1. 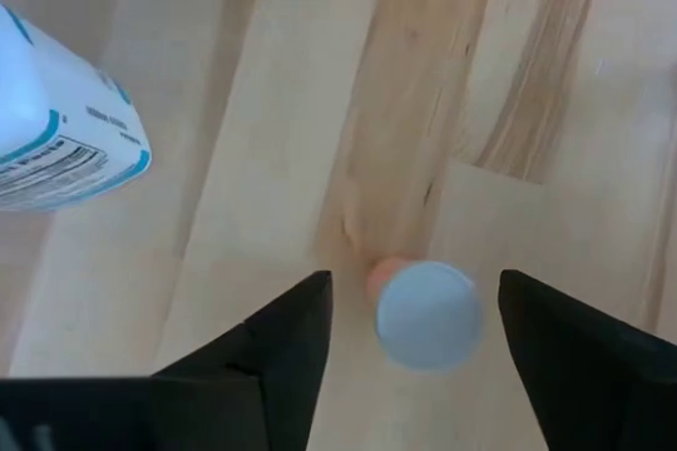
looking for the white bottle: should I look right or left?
left
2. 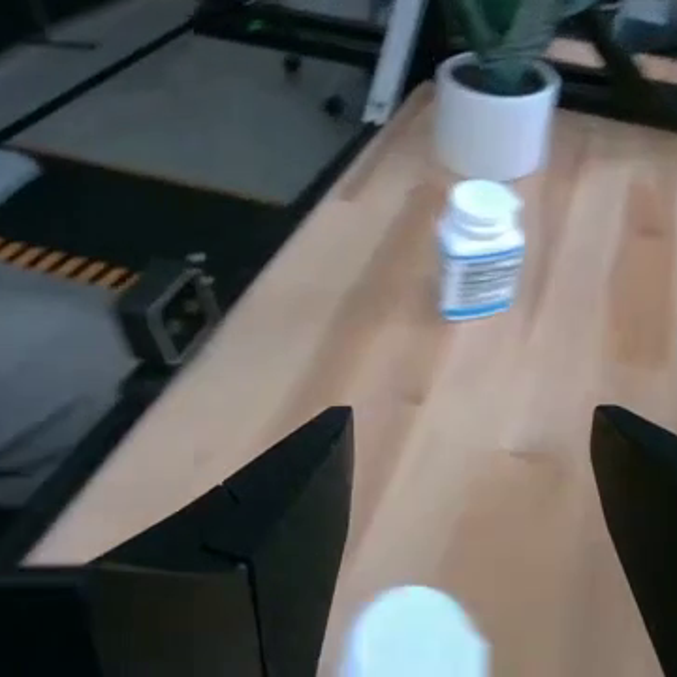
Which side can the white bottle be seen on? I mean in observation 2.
right
